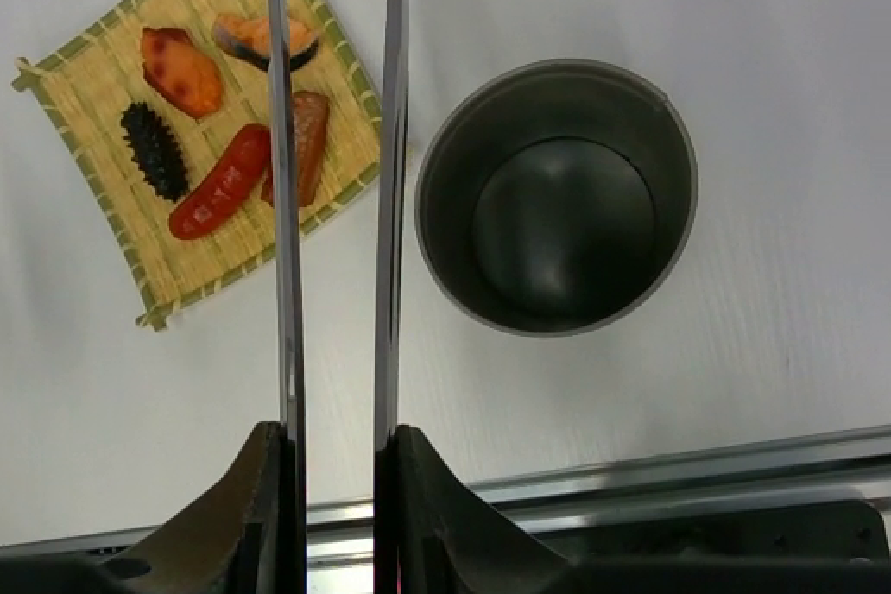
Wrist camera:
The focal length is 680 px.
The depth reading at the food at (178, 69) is 44.1 centimetres.
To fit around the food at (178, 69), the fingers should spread 3.7 centimetres.
